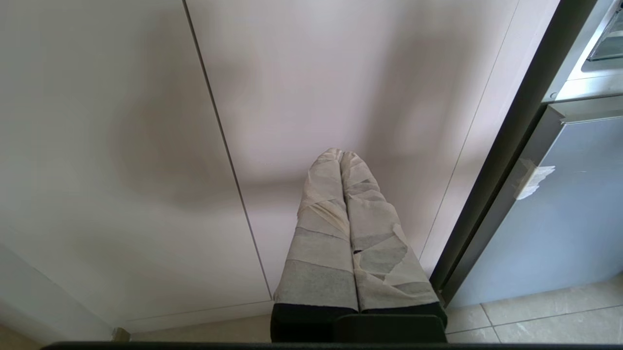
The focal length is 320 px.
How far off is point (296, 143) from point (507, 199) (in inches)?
19.38

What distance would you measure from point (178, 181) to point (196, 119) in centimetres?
15.2

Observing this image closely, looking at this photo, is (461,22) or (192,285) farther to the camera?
(192,285)

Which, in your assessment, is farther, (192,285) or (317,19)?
(192,285)

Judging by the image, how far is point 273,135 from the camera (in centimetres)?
56.8

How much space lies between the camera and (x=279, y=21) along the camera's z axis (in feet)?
1.414

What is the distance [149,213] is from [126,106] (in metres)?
0.265

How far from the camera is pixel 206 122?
528 mm

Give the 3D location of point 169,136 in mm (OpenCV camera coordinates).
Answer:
(-232, -70, 537)

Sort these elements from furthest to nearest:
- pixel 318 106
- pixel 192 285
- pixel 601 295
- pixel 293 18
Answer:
pixel 601 295, pixel 192 285, pixel 318 106, pixel 293 18

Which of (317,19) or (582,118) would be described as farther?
(582,118)

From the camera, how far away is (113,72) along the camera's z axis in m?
0.448

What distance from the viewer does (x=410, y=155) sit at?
2.150 feet

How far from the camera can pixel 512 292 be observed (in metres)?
1.121

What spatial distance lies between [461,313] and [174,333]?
1.020 meters

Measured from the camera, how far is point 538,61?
22.08 inches

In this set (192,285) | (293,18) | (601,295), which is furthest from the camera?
(601,295)

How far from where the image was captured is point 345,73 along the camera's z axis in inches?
19.77

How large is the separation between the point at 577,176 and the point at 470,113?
0.895 feet

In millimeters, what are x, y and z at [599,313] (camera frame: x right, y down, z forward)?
(1038, 481, 1138)

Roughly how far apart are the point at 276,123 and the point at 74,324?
33.62 inches

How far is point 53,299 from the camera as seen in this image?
824 mm

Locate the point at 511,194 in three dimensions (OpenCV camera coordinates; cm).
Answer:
(43.9, 3.6, 69.0)
